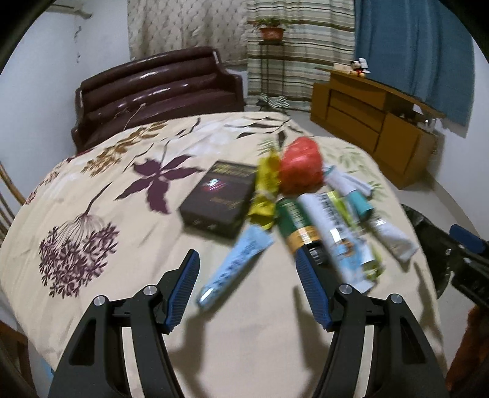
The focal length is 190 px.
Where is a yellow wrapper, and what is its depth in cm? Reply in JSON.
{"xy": [262, 210], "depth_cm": 17.4}
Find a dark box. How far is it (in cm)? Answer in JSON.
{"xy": [216, 206], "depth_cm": 16.5}
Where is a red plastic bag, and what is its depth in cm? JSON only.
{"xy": [301, 165], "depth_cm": 18.8}
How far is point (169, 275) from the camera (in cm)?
8.6
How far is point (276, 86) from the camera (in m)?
1.993
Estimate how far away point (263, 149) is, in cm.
27.7
